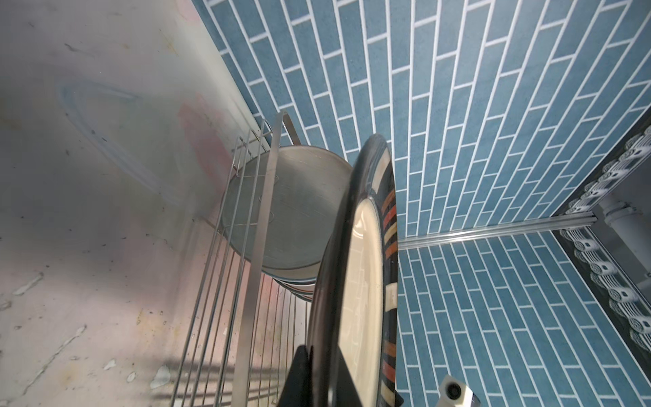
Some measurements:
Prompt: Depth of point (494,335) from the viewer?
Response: 72 cm

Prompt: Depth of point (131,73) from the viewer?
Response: 24 cm

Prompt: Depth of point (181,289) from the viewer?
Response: 26 cm

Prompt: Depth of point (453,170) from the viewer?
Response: 65 cm

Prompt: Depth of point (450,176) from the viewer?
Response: 67 cm

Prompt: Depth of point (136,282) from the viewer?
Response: 22 cm

